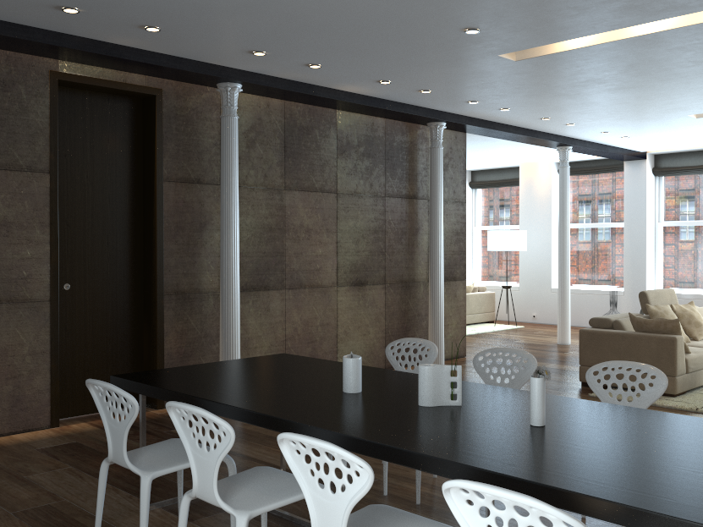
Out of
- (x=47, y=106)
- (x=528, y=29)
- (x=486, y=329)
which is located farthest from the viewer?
(x=486, y=329)

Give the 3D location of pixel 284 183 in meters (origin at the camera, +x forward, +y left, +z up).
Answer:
(7.56, 0.67, 0.81)

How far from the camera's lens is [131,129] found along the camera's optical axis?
262 inches

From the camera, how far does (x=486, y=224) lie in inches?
598

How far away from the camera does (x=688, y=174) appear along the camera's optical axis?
12222 millimetres

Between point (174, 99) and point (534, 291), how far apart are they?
9.07m

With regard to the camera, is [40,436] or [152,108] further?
[152,108]

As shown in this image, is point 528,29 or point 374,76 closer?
point 528,29

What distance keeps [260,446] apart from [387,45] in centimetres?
317

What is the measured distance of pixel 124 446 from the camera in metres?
3.34

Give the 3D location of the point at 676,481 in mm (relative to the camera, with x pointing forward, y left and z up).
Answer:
(2184, -952, -640)

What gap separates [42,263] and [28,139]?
96 centimetres

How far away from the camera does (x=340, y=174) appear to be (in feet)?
26.6

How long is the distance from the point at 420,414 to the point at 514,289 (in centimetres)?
1155

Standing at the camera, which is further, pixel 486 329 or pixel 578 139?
pixel 486 329

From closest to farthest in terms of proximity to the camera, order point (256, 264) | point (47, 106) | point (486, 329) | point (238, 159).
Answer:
point (47, 106) → point (238, 159) → point (256, 264) → point (486, 329)

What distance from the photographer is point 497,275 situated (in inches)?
590

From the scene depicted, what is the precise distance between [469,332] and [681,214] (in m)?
4.06

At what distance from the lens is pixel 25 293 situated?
5810mm

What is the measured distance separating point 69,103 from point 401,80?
295cm

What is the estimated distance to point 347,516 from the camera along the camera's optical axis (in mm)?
2322

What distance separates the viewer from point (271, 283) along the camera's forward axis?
7.47 metres

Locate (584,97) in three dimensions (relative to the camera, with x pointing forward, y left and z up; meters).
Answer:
(7.82, -2.46, 1.74)
